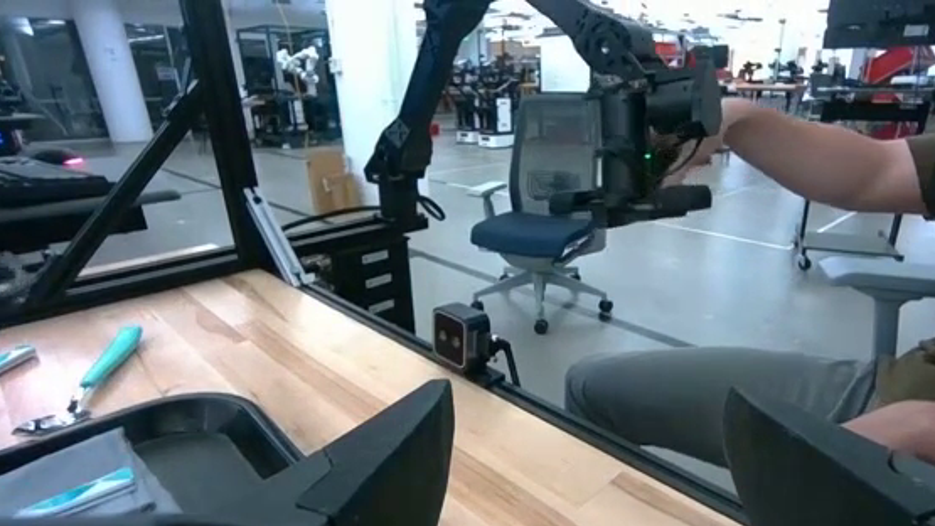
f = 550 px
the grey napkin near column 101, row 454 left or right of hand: left
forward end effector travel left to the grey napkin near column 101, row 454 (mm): 195
